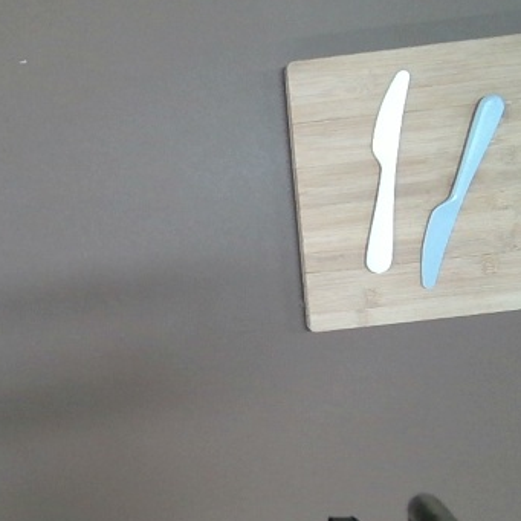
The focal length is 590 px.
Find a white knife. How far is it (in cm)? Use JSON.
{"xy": [393, 104], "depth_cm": 50.5}
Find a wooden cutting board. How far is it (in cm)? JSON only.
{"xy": [518, 252], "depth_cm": 52.7}
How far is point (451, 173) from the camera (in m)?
0.516
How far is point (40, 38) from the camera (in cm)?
51.4
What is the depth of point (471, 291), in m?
0.534
